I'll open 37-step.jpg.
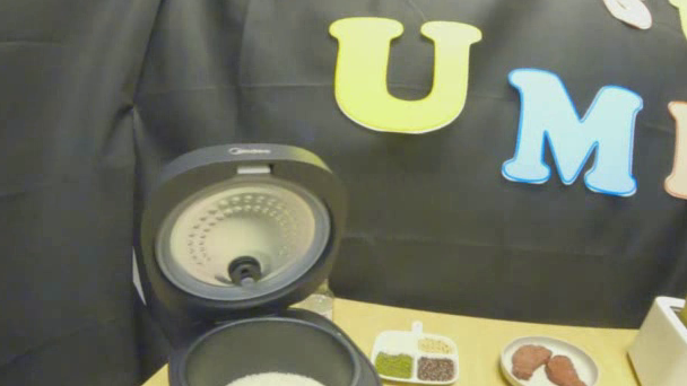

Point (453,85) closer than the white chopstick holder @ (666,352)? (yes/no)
no
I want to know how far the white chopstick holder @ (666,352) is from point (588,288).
393 mm
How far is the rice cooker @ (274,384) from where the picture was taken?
434 mm
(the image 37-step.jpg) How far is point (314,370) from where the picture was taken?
451 mm
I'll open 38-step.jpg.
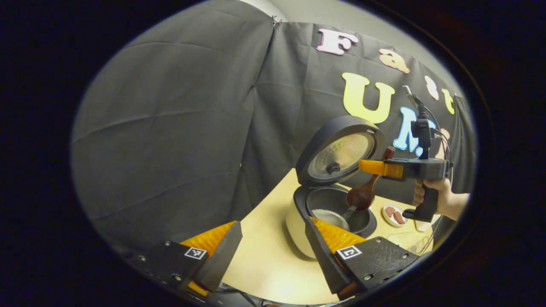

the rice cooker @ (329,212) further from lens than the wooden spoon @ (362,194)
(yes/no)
yes
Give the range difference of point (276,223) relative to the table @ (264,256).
142 mm
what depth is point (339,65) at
588 mm
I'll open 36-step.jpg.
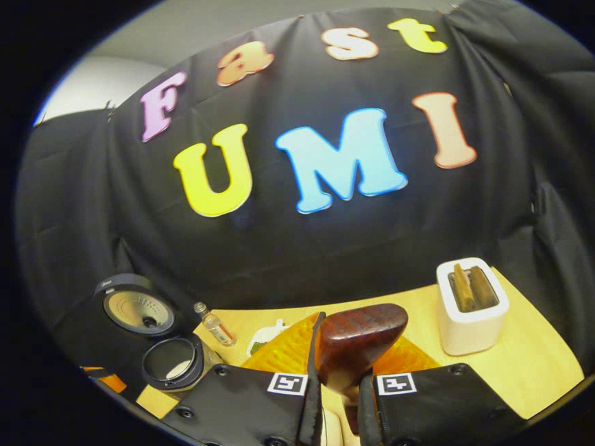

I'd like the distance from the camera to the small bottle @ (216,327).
584 mm
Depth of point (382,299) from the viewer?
616 mm
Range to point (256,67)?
594 mm
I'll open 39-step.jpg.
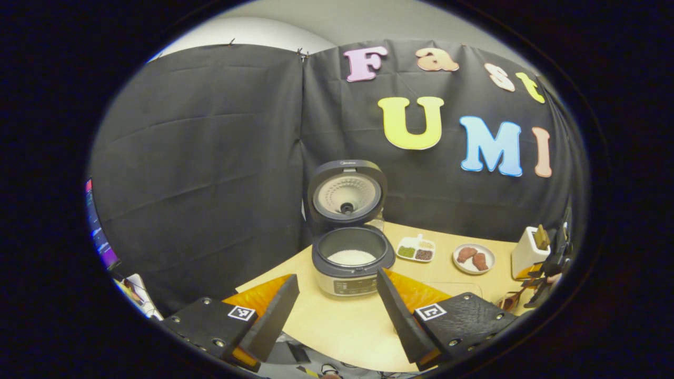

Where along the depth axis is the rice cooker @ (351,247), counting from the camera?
581 mm
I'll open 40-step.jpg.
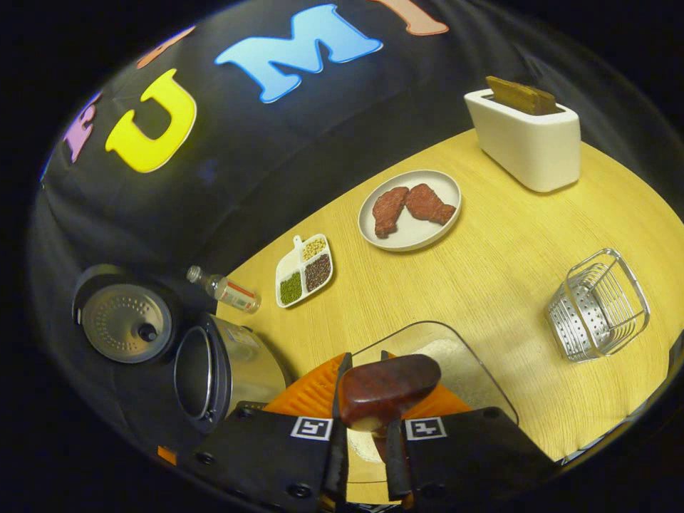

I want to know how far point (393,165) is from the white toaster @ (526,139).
378 mm
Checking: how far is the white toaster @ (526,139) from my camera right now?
193 mm
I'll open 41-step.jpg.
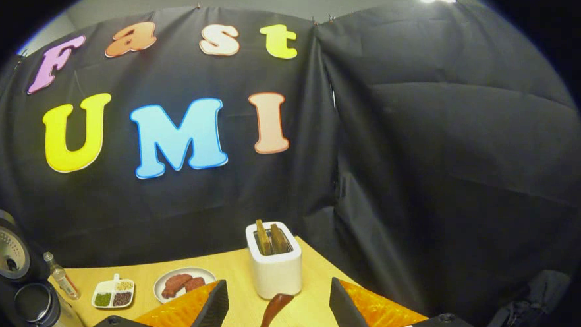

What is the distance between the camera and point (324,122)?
1047 mm
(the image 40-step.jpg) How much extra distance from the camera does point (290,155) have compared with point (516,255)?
287 mm
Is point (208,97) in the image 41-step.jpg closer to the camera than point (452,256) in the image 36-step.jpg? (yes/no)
no
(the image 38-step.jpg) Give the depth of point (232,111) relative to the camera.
700 mm
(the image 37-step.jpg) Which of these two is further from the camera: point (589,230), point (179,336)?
point (589,230)
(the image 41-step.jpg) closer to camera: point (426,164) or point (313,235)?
point (426,164)
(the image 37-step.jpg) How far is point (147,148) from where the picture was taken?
913 mm
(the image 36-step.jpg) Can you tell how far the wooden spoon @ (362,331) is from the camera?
61 mm
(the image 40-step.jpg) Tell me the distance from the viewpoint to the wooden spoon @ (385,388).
60 mm
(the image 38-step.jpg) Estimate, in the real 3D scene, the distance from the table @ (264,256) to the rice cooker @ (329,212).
275 mm
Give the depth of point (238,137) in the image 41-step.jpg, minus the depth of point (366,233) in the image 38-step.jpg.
608 mm
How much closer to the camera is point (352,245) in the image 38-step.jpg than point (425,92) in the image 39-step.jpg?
569 mm
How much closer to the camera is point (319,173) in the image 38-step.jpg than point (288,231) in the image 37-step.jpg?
67 mm
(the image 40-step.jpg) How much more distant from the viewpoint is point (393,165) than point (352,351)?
222 mm
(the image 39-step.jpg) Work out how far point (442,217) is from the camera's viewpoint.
802 mm
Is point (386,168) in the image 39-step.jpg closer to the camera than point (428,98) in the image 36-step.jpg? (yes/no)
no
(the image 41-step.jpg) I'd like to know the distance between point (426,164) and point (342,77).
645 mm
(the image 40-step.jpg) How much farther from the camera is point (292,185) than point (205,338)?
302 mm
